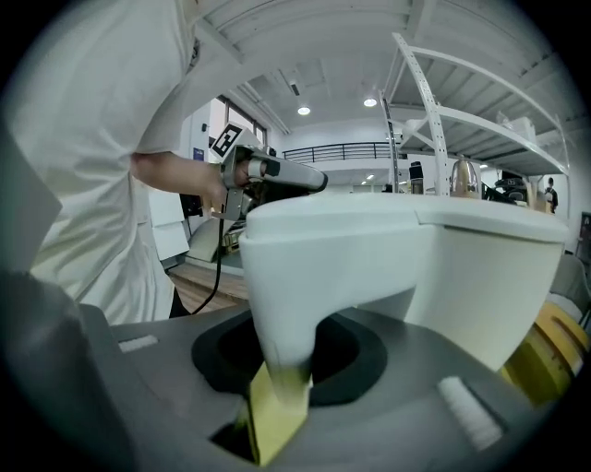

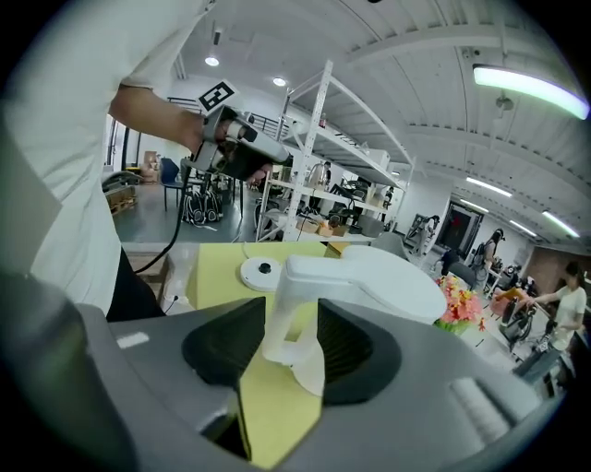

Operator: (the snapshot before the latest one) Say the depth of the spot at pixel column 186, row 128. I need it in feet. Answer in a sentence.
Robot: The depth of the spot at pixel column 186, row 128 is 7.3 feet.
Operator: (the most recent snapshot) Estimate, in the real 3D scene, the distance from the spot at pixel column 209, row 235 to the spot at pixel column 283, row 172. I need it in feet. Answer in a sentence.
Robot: The straight-line distance between the spot at pixel column 209, row 235 and the spot at pixel column 283, row 172 is 3.7 feet.
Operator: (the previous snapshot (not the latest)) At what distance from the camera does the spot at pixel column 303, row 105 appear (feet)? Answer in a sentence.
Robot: The distance between the lens and the spot at pixel column 303, row 105 is 15.6 feet.
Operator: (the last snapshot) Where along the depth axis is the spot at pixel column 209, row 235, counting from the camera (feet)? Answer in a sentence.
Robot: The z-distance from the camera to the spot at pixel column 209, row 235 is 5.1 feet.
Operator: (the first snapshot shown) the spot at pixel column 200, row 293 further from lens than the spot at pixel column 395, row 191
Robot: Yes
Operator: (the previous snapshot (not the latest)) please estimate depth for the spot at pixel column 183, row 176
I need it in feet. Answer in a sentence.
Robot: The spot at pixel column 183, row 176 is at a depth of 0.7 feet.
